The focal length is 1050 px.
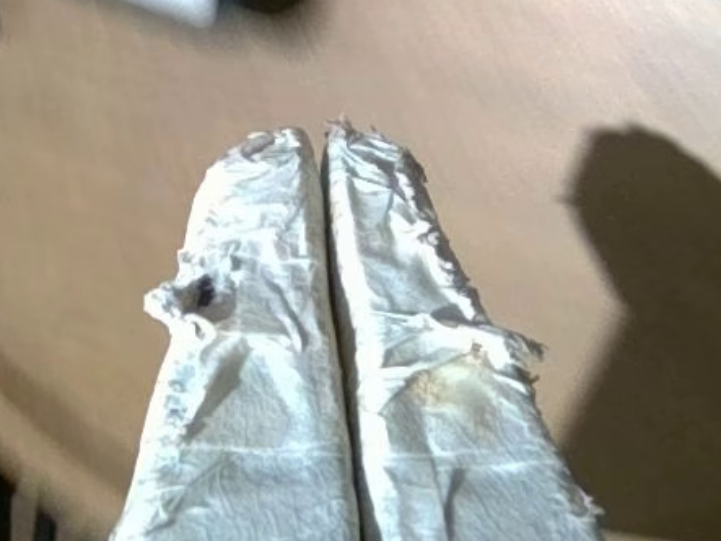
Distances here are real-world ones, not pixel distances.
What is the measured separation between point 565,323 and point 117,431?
120 mm

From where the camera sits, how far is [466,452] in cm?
8.1

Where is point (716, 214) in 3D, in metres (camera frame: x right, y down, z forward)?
(0.064, -0.010, 0.196)

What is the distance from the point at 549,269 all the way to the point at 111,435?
0.124 metres

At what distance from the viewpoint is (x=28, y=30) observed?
252 mm

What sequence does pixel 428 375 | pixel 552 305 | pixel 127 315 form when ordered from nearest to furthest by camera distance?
pixel 428 375
pixel 552 305
pixel 127 315

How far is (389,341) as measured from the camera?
0.292 ft

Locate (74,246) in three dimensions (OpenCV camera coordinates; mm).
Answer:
(-73, -6, 261)

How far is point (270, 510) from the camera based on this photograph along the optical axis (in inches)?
2.94

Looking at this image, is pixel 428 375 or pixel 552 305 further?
pixel 552 305

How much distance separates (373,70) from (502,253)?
4.5 centimetres

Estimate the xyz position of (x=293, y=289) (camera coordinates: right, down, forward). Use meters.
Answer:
(-0.006, 0.002, 0.094)

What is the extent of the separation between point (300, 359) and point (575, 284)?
13.2 centimetres

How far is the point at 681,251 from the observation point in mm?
201

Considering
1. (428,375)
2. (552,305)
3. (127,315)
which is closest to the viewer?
(428,375)

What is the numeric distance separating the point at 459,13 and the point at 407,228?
0.378 ft

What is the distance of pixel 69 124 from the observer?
0.829 ft

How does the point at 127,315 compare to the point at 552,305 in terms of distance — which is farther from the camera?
the point at 127,315

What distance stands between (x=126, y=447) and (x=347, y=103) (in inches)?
4.36

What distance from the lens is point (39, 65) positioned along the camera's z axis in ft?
0.829

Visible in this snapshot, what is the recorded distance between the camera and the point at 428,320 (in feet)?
0.298

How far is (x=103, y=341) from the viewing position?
262 mm
